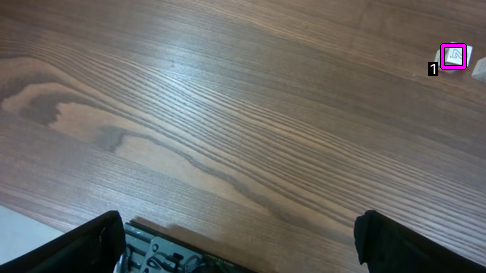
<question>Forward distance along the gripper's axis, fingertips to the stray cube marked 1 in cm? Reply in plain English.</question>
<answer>The stray cube marked 1 lies ahead of the gripper tips, along the gripper axis, by 28.8 cm.</answer>
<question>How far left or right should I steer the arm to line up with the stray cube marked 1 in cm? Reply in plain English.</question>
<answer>The TCP must translate sideways to align with the stray cube marked 1, by 29.6 cm to the right.</answer>
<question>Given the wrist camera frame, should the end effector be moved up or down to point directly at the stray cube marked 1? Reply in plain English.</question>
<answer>In the gripper's camera frame, the direction toward the stray cube marked 1 is up.</answer>
